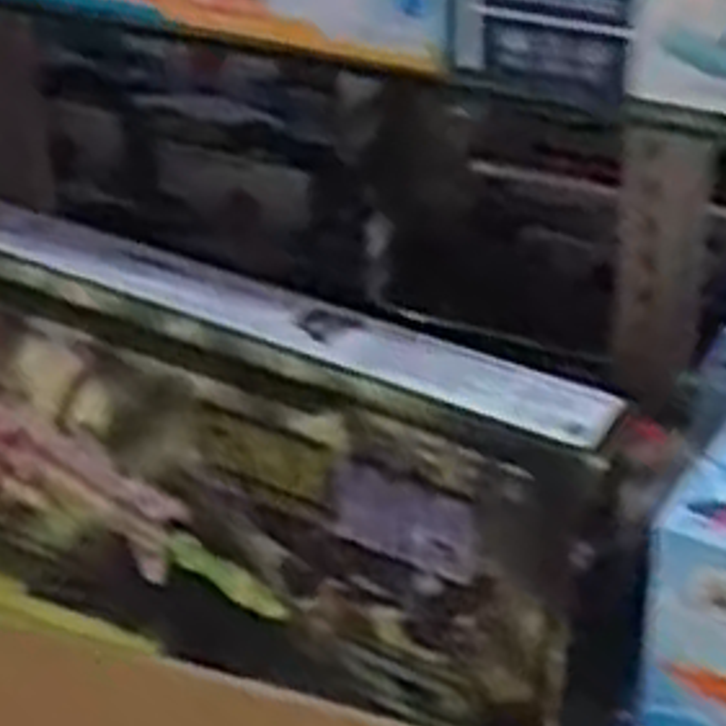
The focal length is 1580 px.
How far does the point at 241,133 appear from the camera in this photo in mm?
1063

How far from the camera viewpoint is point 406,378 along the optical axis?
0.722 metres

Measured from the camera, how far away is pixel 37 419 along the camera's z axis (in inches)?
33.42

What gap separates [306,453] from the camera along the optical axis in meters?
0.767

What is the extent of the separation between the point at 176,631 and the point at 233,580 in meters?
0.088

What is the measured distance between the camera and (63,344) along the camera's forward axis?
813mm

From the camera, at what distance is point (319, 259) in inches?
40.46

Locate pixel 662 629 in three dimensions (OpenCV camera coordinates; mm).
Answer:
(132, 117, 697)

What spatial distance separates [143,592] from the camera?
2.959ft

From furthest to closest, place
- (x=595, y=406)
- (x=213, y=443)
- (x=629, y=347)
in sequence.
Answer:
(x=629, y=347)
(x=213, y=443)
(x=595, y=406)

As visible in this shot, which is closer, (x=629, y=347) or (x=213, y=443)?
(x=213, y=443)

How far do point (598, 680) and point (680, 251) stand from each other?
250mm

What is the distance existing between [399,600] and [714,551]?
179mm

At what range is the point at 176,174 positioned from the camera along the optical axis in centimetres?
115.1

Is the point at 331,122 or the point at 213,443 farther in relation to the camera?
the point at 331,122

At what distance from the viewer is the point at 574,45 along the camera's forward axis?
53.6 cm

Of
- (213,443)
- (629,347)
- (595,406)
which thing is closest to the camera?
(595,406)

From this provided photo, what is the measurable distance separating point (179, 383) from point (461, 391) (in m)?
0.152

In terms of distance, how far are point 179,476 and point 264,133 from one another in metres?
0.319

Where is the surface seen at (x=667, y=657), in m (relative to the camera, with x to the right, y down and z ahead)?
(0.136, 0.131, 0.709)

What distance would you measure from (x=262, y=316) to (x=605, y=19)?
0.291 m

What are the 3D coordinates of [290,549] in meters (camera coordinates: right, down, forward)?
(-0.037, 0.095, 0.813)

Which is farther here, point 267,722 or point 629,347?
point 629,347
